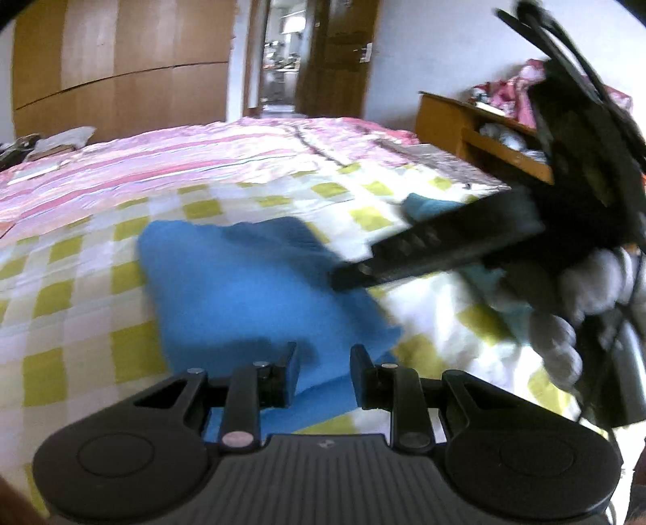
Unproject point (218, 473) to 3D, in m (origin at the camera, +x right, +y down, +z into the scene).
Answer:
(-0.021, 0.038, 0.047)

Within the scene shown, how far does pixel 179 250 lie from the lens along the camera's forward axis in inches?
9.70

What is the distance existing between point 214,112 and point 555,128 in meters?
2.344

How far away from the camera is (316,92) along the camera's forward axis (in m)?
2.849

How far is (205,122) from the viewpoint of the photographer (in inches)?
74.36

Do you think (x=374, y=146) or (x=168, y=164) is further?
(x=374, y=146)

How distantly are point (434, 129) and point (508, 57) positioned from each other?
0.804 m

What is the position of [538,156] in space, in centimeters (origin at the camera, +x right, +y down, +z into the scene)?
(93.0, -54.0, 98.1)

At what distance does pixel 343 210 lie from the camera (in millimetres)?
453

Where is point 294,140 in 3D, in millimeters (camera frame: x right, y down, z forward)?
(-92, -421, 834)

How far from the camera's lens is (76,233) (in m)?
0.346

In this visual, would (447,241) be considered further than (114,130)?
No

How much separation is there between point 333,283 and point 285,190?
35.3 centimetres

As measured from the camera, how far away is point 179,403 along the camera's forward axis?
0.070 m

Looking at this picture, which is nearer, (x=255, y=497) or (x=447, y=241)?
(x=255, y=497)

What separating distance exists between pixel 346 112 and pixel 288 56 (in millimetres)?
3590

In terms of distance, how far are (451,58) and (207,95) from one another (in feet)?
5.810

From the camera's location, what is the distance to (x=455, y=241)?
114 millimetres

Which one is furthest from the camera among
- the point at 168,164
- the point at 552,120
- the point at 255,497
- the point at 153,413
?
the point at 168,164

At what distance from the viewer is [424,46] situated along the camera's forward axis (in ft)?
5.382

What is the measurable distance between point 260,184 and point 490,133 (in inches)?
49.11

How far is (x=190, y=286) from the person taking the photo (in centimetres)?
20.4

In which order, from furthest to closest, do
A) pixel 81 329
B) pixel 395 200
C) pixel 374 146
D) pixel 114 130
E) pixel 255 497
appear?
pixel 114 130, pixel 374 146, pixel 395 200, pixel 81 329, pixel 255 497
